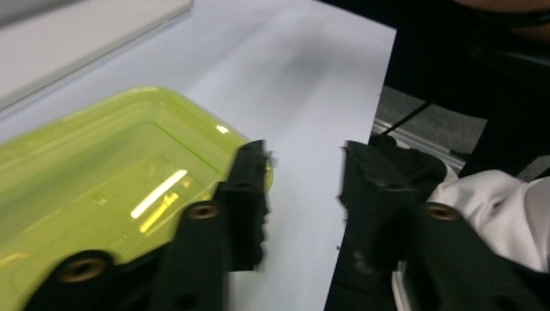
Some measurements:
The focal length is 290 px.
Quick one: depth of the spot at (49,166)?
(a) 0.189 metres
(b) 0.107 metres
a
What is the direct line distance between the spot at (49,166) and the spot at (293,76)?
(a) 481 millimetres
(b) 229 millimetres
b
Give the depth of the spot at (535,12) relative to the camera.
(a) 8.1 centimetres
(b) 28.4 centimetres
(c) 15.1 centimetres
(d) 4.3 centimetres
b
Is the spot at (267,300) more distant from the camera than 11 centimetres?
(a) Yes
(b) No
a
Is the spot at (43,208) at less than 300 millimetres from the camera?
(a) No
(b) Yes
b
